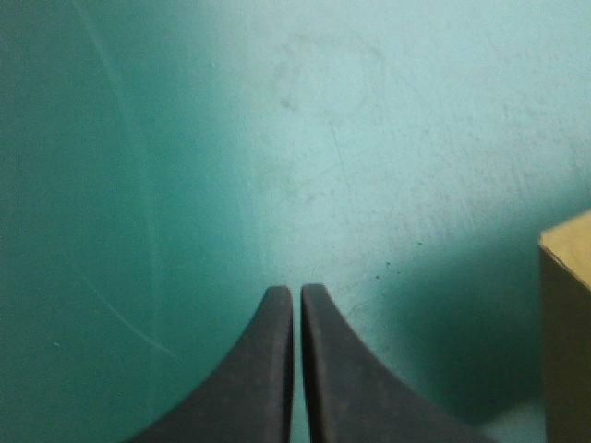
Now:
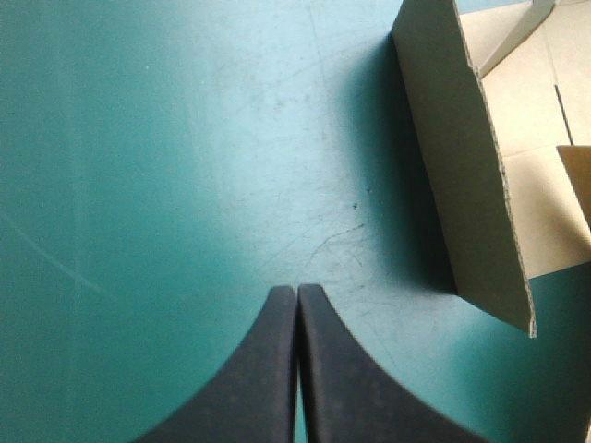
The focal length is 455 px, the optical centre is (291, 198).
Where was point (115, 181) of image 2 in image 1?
[182, 264]
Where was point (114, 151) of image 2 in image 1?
[182, 240]
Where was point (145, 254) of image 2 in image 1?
[205, 323]
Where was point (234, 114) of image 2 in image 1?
[273, 206]
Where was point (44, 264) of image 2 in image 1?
[128, 333]
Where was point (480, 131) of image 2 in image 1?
moved
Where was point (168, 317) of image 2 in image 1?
hidden
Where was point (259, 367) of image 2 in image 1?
on the gripper
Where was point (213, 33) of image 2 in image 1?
[256, 144]
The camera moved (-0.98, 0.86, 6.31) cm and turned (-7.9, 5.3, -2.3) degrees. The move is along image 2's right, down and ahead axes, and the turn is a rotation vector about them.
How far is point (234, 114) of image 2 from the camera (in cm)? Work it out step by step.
Match in image 1: (273, 206)
Lens distortion: small
Without the rotation = (273, 206) rotated by (7.9, -5.3, 2.3) degrees = (231, 141)
Disparity in y = 141 - 114 = 27 px
Pixels from centre = 141 - 198 = -57 px
Depth = (focal length * move down - pixels from centre * move ahead) / disparity = (455 * 0.86 - (-57) * 6.31) / 27 = (391.3 - (-359.67)) / 27 = 750.97 / 27 = 27.8 cm
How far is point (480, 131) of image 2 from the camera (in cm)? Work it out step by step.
Match in image 1: it moved, so can't triangulate
Depth by eye ~ 22.0 cm
